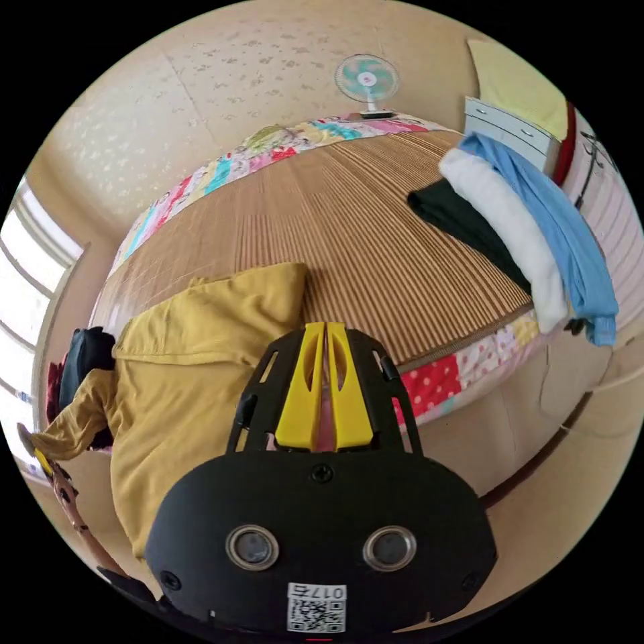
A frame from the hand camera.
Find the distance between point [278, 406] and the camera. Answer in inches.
2.7in.

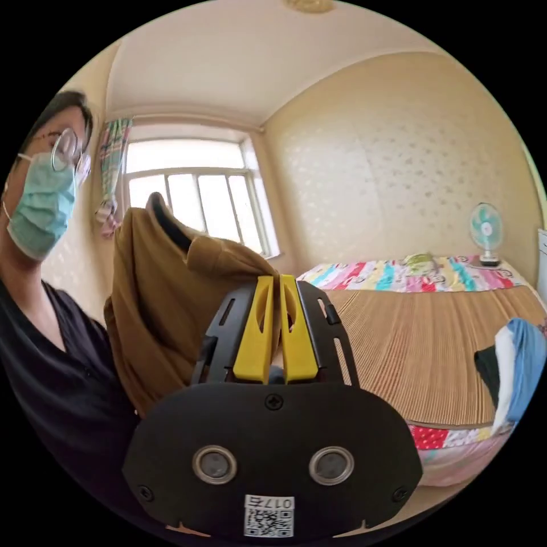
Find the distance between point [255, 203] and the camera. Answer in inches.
82.4in.

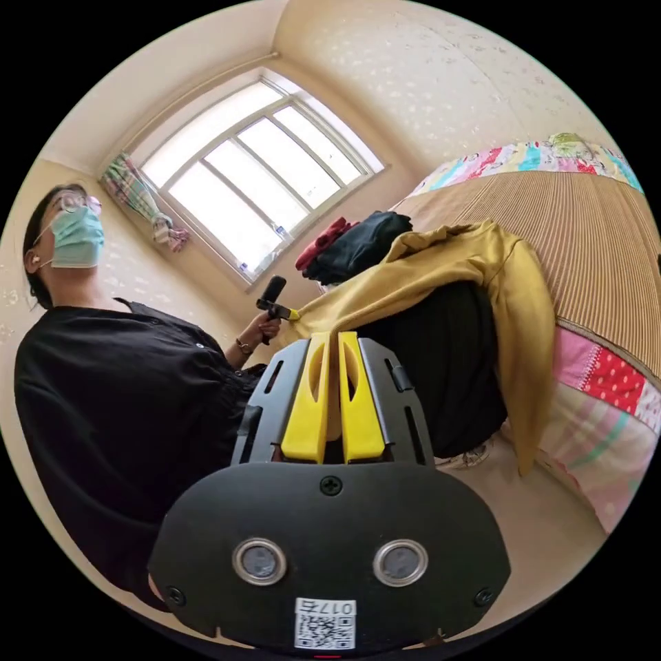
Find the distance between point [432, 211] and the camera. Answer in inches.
25.9in.

